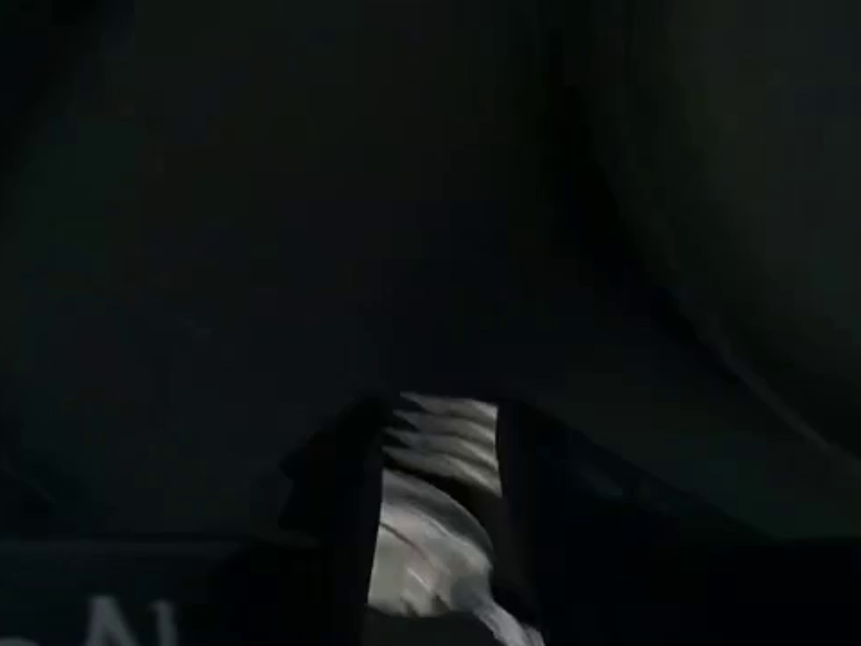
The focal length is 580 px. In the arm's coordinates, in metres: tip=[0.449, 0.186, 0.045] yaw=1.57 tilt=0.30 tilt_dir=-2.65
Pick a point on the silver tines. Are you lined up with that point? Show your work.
Silver tines: at (443, 431)
Going straight down, the gripper lands at: (460, 388)
Error right in the image ≈ -0.004 m
Error up in the image ≈ -0.011 m
Image right, in the arm's axes = (cos(yaw), sin(yaw)) = (cos(1.57), sin(1.57)) = (0.001, 1.000)
Image up, in the arm's axes = (-sin(yaw), cos(yaw)) = (-1.000, 0.001)
Move = error right × image right + error up × image up = -0.004 × (0.001, 1.000) + (-0.011) × (-1.000, 0.001) = (0.011, -0.004) m
New position = tip + move = (0.449, 0.186) + (0.011, -0.004) = (0.460, 0.182) m
Distance to move = √(0.011² + (-0.004)²) = 0.012 m
Lined up (within 0.02 m)? 0.012 < 0.02, so yes
